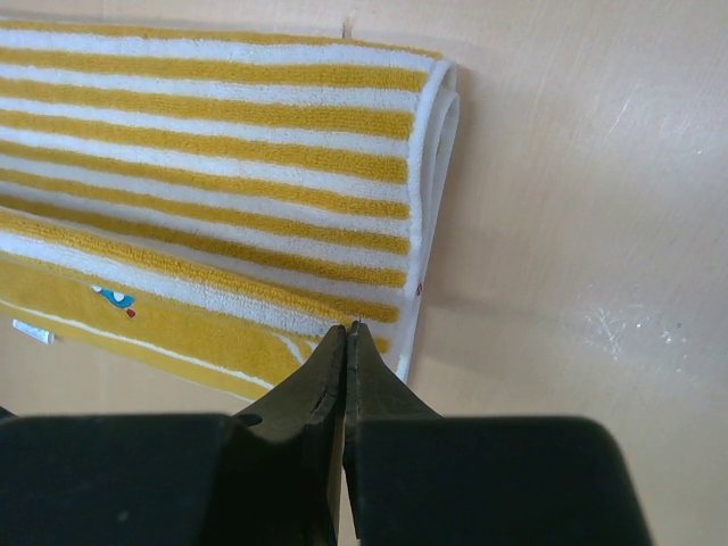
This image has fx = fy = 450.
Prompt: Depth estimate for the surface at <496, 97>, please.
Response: 175 millimeters

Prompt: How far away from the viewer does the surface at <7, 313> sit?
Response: 305 millimeters

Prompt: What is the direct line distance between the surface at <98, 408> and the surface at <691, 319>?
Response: 355 millimeters

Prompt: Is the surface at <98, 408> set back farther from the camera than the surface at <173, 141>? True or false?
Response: True

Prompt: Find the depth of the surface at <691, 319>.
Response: 177 millimeters

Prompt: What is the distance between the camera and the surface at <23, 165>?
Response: 255 millimeters

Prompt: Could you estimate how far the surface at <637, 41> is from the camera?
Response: 158 millimeters

